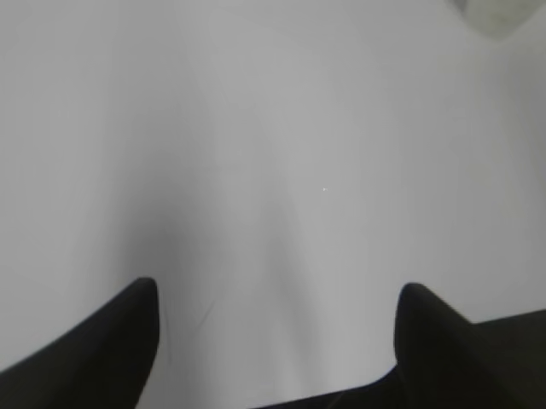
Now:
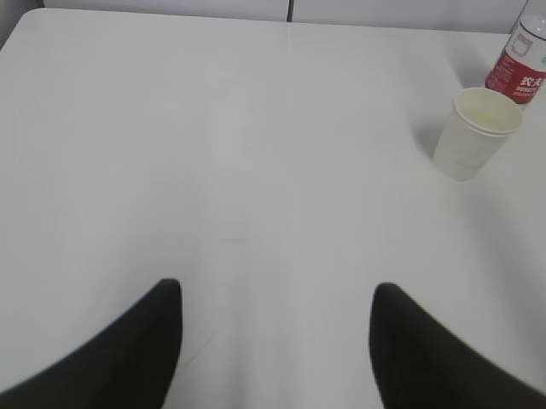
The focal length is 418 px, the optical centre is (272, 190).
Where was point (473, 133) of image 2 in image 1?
out of view
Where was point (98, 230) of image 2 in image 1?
[70, 172]
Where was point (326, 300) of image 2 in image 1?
[351, 220]
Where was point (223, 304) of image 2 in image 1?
[234, 243]
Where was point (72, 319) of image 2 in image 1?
[68, 284]
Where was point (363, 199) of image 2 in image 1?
[387, 80]
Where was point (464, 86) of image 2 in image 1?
out of view
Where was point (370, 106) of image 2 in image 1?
out of view
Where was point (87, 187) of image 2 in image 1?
[42, 115]
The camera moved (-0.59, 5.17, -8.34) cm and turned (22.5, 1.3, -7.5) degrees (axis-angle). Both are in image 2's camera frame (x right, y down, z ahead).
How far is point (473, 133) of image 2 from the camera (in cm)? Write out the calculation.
Same point in image 1: out of view, so can't triangulate
Depth by eye ≈ 41.2 cm
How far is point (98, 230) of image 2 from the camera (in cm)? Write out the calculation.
Same point in image 1: (70, 172)
Lens distortion: small
With the camera's turn undone = (70, 172) rotated by (-22.5, -1.3, 7.5) degrees = (41, 313)
Disparity in y = 313 - 230 = 83 px
Pixels from centre = 313 - 190 = 123 px
Depth = (focal length × move down - pixels from centre × move ahead) / disparity = (418 × 5.17 - 123 × (-8.34)) / 83 = (2161.06 - (-1025.82)) / 83 = 3186.88 / 83 = 38.4 cm
